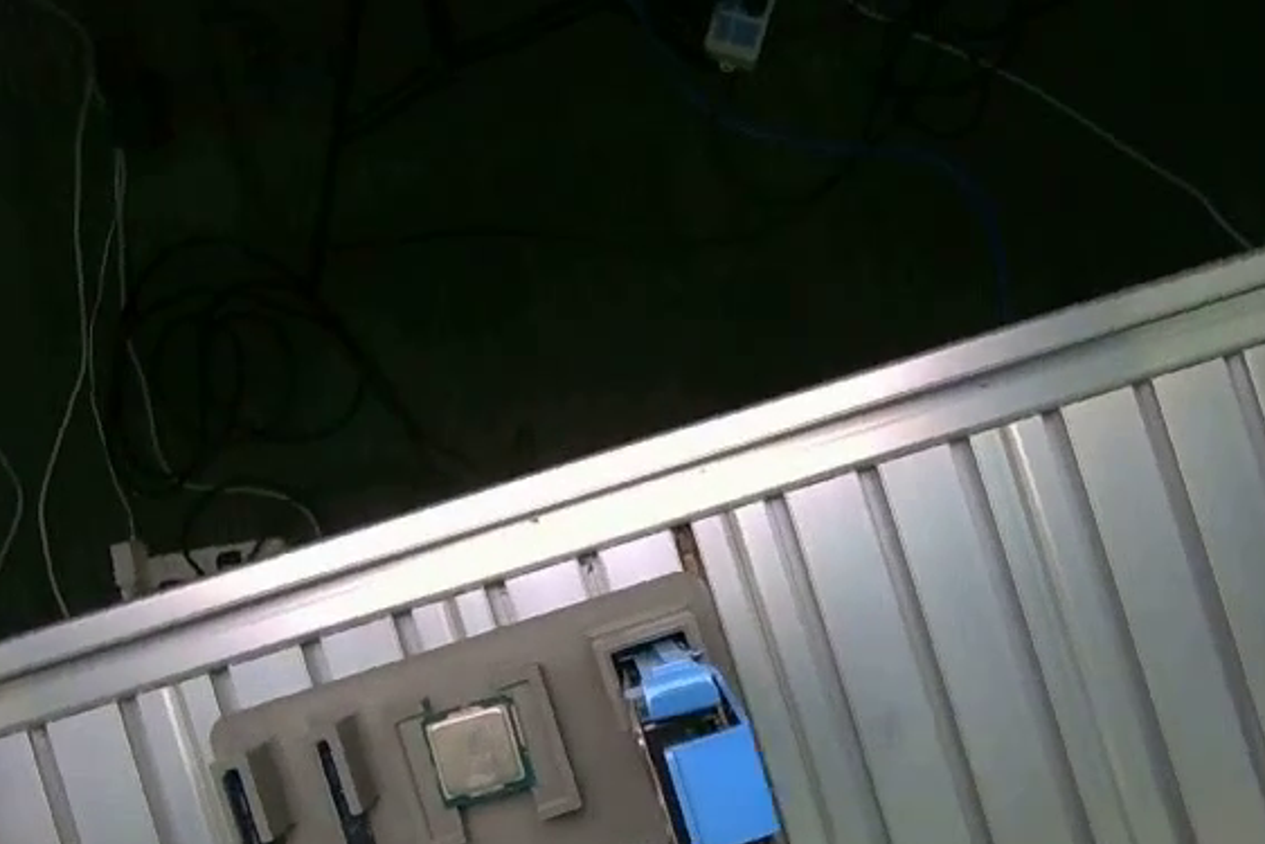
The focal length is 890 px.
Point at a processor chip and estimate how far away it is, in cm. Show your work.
Position in the image: (478, 750)
Endpoints: (466, 708), (489, 795)
Apparent size = √((489 − 466)² + (795 − 708)²) = 90 px
True size ≈ 3.5 cm
Distance = focal length × true size / apparent size = 890 × 3.5 / 90 = 34.6 cm
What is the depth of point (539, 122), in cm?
121.0
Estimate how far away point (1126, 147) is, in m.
1.22
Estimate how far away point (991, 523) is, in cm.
36.5
